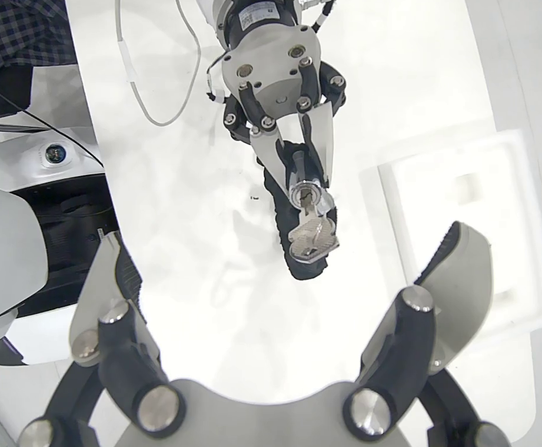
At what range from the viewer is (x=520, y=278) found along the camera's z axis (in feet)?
1.33

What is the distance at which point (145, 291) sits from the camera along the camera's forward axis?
0.44 m

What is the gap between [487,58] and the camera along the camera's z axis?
3.153ft

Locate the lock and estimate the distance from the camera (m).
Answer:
[305, 193], 0.169 m

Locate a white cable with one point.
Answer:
(199, 53)

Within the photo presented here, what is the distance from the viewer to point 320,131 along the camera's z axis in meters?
0.18

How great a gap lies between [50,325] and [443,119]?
971mm

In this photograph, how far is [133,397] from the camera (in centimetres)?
6.2

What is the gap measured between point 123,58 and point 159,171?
0.17 m

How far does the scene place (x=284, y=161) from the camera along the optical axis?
18.7cm

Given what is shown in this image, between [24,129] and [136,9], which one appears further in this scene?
[24,129]

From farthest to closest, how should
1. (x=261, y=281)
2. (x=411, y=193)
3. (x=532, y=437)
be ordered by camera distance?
(x=532, y=437) > (x=261, y=281) > (x=411, y=193)

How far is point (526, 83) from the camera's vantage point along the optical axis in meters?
0.97

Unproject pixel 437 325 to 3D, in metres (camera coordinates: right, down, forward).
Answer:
(0.045, 0.028, 0.075)

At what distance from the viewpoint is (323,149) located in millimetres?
178

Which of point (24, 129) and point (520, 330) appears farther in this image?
point (24, 129)

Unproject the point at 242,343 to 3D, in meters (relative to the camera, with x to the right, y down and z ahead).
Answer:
(-0.047, 0.190, 0.446)

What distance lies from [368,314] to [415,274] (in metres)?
0.10

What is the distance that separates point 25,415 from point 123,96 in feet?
4.72
